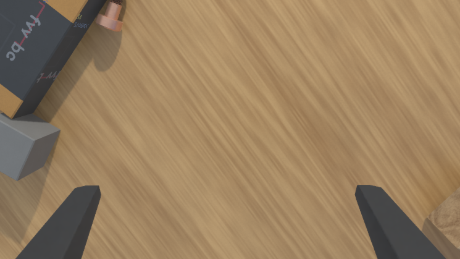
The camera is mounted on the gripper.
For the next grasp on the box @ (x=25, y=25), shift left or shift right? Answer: left
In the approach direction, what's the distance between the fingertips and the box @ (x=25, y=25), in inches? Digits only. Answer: 4
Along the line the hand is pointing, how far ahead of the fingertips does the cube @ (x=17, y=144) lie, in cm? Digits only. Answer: 8
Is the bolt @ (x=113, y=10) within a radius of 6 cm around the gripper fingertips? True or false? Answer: False
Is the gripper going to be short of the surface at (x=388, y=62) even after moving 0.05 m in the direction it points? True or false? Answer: True
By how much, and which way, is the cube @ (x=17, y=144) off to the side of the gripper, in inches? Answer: 5 to the left
